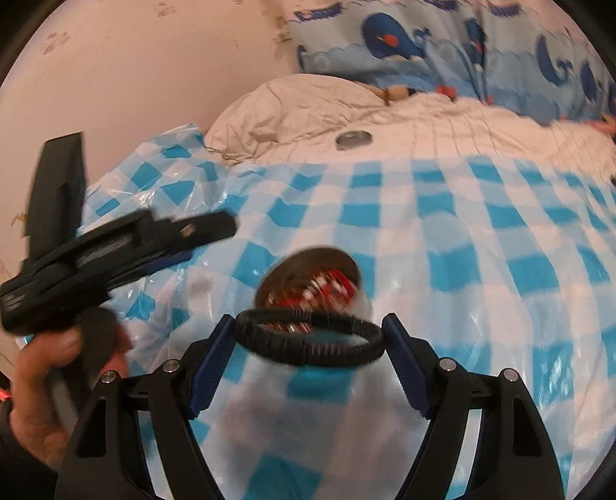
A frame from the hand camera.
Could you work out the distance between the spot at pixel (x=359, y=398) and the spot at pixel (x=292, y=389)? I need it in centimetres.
5.9 cm
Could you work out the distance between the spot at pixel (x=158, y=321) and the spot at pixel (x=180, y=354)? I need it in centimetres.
9.9 cm
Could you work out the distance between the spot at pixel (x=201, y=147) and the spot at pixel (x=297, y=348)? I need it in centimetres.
59.3 cm
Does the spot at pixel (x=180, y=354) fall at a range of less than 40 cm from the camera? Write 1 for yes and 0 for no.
1
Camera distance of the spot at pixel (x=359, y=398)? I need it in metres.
0.151 m
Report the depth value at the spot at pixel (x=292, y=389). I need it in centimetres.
17.8 cm
